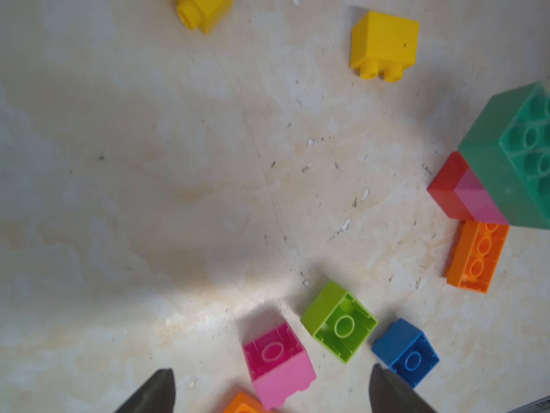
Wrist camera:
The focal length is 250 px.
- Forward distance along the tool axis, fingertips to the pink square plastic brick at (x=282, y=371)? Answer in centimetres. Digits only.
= 2.3
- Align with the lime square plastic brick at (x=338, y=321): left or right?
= right
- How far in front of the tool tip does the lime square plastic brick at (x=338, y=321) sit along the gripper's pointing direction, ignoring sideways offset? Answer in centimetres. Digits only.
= 5.1
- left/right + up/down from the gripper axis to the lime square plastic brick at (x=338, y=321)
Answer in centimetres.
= right: 4.3 / down: 2.4
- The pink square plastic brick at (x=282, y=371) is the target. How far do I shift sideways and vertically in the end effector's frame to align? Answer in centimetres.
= right: 0.8 / down: 2.9
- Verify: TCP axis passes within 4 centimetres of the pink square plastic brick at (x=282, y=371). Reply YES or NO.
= YES.
